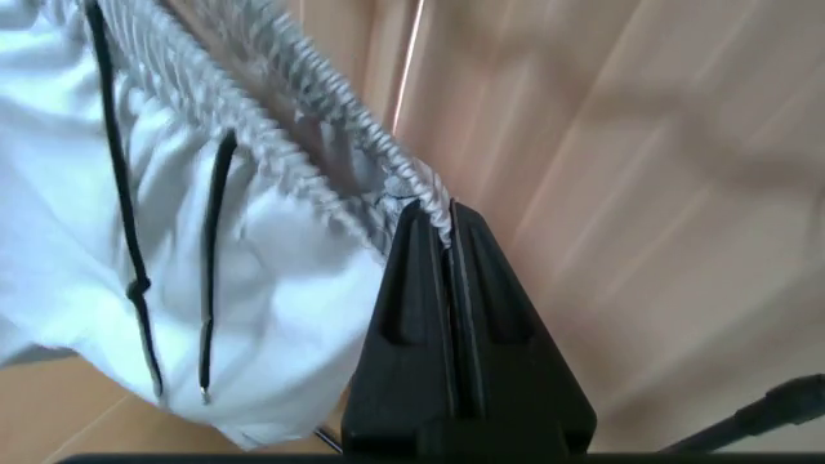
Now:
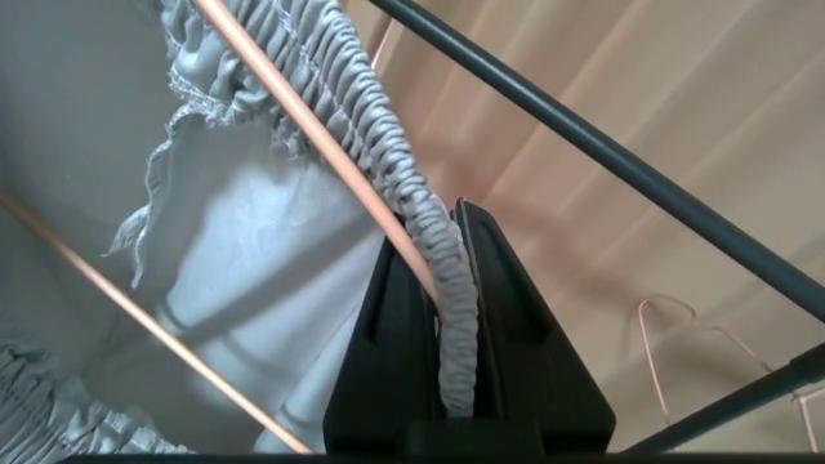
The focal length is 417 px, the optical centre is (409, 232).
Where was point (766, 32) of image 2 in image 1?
out of view
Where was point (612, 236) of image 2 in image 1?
[774, 93]
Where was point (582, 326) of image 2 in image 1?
[733, 222]
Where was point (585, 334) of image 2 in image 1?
[739, 231]
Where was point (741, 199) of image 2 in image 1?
out of view
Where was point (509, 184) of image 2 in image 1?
[616, 57]
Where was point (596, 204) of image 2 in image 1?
[744, 53]
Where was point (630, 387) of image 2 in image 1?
[812, 290]
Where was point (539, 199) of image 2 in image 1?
[659, 66]
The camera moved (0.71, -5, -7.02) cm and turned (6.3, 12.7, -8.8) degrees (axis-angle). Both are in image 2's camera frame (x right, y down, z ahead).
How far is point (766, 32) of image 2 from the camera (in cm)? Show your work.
Same point in image 1: out of view, so can't triangulate
Depth by eye ~ 44.5 cm
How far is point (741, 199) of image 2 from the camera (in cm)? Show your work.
Same point in image 1: out of view, so can't triangulate
Depth by eye ~ 52.5 cm
